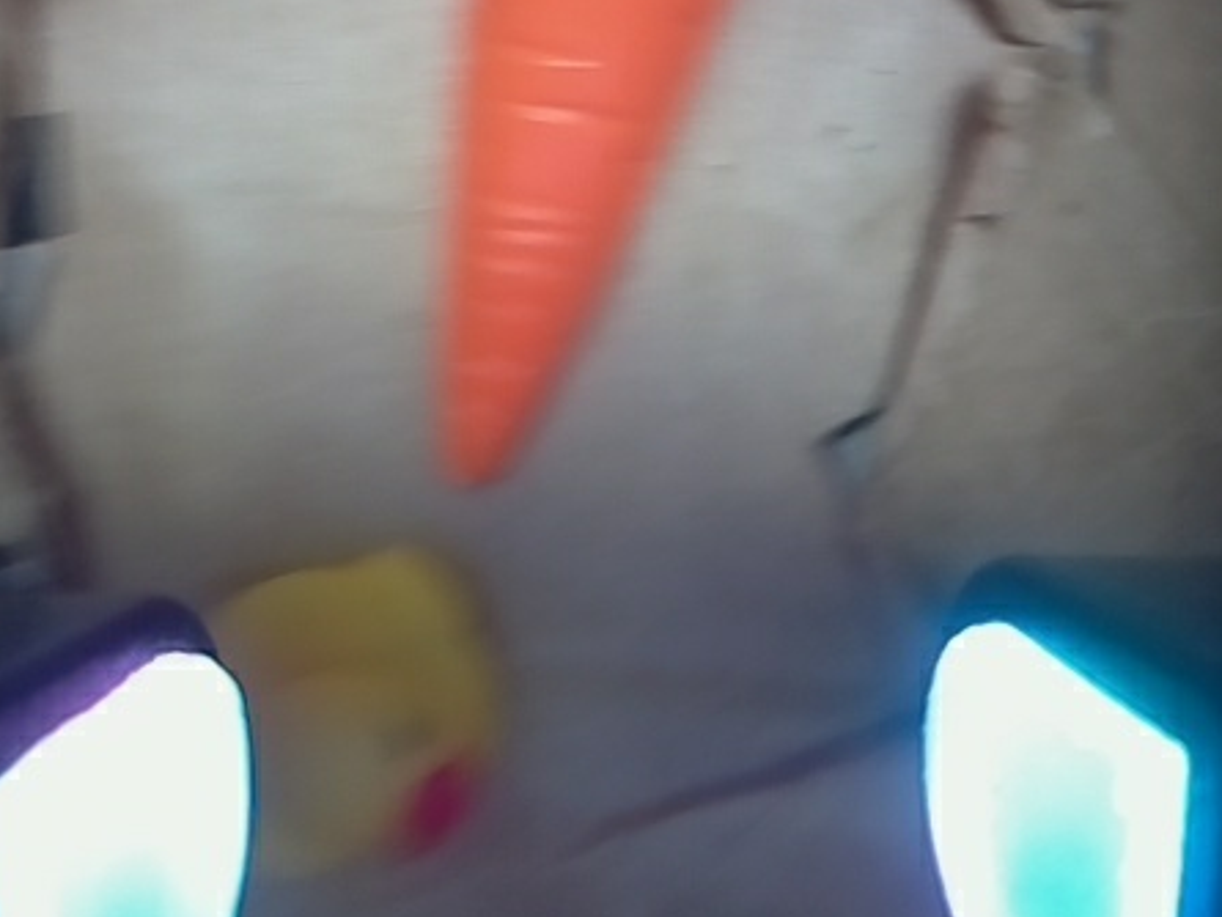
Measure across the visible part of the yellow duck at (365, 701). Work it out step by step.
True size ≈ 3.0 cm
Edges: (333, 563), (401, 852)
Apparent size = sqrt((401 - 333)^2 + (852 - 563)^2) = 297 px
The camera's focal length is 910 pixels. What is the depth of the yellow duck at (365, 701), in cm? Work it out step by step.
Depth = focal length * true size / apparent size = 910 * 3.0 / 297 = 9.2 cm
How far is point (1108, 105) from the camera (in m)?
0.100
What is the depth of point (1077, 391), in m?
0.104
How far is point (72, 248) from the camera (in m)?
0.099
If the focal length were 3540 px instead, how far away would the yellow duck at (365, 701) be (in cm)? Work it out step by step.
Depth = focal length * true size / apparent size = 3540 * 3.0 / 297 = 35.8 cm
